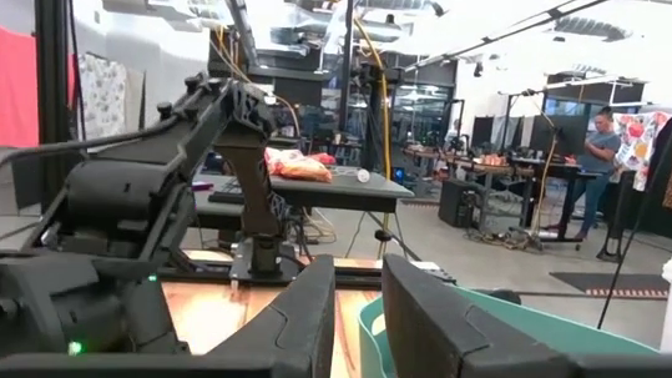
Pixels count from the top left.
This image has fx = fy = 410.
**What's the camera depth reading for the basket near (564, 332) in centimetres? Just the number.**
43.3

**What's the z-distance of pixel (342, 357) from the camera in centimetres? Just the number.**
53.0

**Who is nearer to the camera, pixel (182, 271) or pixel (132, 305)?**
pixel (132, 305)

